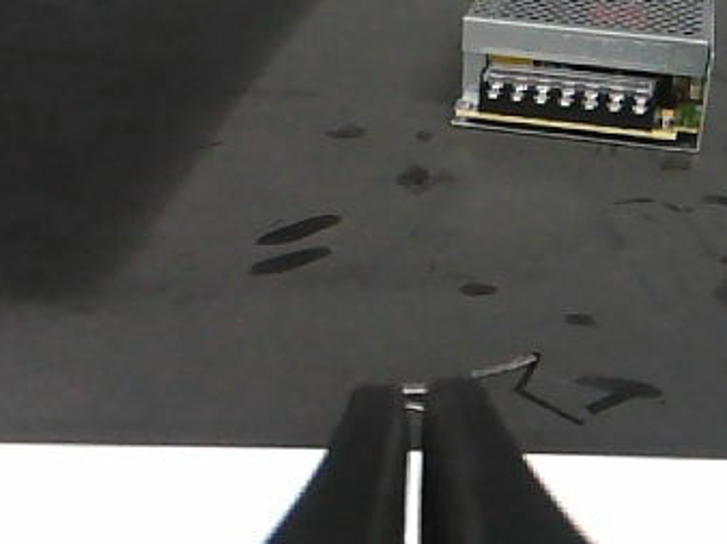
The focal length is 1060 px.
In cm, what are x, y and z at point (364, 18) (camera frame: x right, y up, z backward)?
(0.0, 13.2, -54.5)

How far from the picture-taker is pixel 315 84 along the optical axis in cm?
46.1

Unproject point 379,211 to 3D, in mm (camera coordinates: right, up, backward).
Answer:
(5, 20, -355)

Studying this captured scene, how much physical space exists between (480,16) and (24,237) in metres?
0.19

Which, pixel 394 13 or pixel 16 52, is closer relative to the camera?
pixel 16 52

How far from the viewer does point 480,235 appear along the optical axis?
34.1 centimetres

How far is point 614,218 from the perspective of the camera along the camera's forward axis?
351 millimetres

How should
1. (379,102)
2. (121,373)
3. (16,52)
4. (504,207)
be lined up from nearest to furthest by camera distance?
(121,373) → (504,207) → (379,102) → (16,52)

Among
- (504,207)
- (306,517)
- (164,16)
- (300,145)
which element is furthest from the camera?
(164,16)

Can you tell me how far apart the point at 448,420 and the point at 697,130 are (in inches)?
12.69

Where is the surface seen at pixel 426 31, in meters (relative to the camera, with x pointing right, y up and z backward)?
(0.032, 0.121, -0.527)

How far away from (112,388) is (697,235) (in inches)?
7.39

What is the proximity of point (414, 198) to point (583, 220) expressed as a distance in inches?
2.28

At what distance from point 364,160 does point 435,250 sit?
0.07 metres

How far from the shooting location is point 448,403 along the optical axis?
108 mm

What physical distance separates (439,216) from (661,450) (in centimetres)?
12.7

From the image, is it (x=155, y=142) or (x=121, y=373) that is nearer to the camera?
(x=121, y=373)

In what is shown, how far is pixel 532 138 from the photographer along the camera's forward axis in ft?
1.34

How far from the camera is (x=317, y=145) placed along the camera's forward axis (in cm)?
40.4

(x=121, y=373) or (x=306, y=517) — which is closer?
(x=306, y=517)

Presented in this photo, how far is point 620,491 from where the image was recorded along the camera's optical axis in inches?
8.09

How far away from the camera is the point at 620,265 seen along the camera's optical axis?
12.75 inches

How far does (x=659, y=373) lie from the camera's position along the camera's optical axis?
10.89 inches
